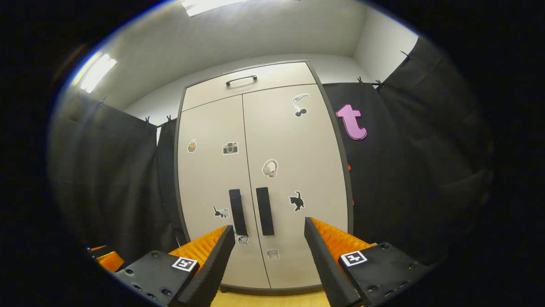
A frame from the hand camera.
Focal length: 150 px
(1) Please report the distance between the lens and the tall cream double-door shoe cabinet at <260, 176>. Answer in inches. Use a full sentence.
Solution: From the viewpoint of this photo, the tall cream double-door shoe cabinet at <260, 176> is 15.4 inches away.
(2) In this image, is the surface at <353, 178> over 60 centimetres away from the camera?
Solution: yes
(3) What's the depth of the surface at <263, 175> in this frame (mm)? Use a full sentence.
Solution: The surface at <263, 175> lies at roughly 390 millimetres from the camera.
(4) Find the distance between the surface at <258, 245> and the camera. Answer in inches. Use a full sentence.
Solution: In camera coordinates, the surface at <258, 245> has a depth of 13.7 inches.
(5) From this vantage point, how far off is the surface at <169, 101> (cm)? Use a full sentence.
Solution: The z-distance from the camera to the surface at <169, 101> is 168.2 centimetres.
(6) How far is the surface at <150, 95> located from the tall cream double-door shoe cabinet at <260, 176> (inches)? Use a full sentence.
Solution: Going straight from the surface at <150, 95> to the tall cream double-door shoe cabinet at <260, 176> covers 112.5 inches.
